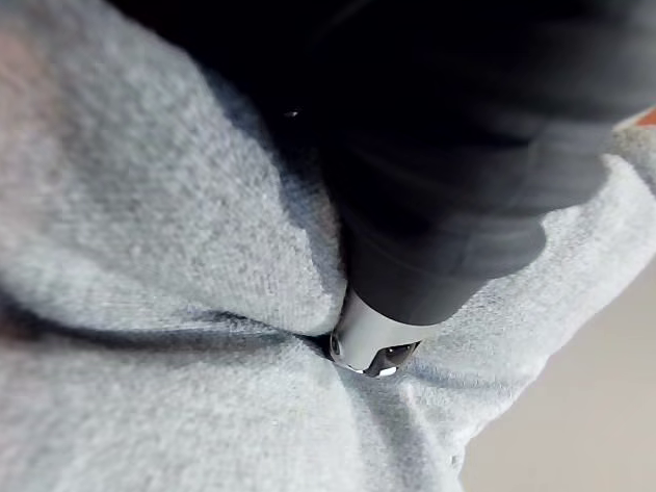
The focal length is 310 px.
**Question:** camera to the spot at (225, 147) distance pls
[A] 0.049 m
[B] 0.106 m
[C] 0.072 m
**Answer:** C

**Question:** camera to the spot at (11, 283) distance pls
[A] 0.234 m
[B] 0.108 m
[C] 0.074 m
[D] 0.159 m
**Answer:** C

**Question:** camera to the spot at (104, 247) distance pls
[A] 0.081 m
[B] 0.030 m
[C] 0.049 m
[D] 0.018 m
**Answer:** A

**Question:** camera to the spot at (530, 221) distance pls
[A] 0.077 m
[B] 0.162 m
**Answer:** A

**Question:** camera to the spot at (30, 66) distance pls
[A] 0.067 m
[B] 0.042 m
**Answer:** A

**Question:** camera to the spot at (35, 229) distance pls
[A] 0.103 m
[B] 0.051 m
[C] 0.036 m
[D] 0.073 m
**Answer:** D

**Question:** How far off is the spot at (34, 351) from whoever took this picture?
[A] 0.043 m
[B] 0.024 m
[C] 0.078 m
**Answer:** C

**Question:** Please compute the straight-line distance between the spot at (34, 351) and the spot at (530, 221).
[A] 0.059 m
[B] 0.126 m
**Answer:** B

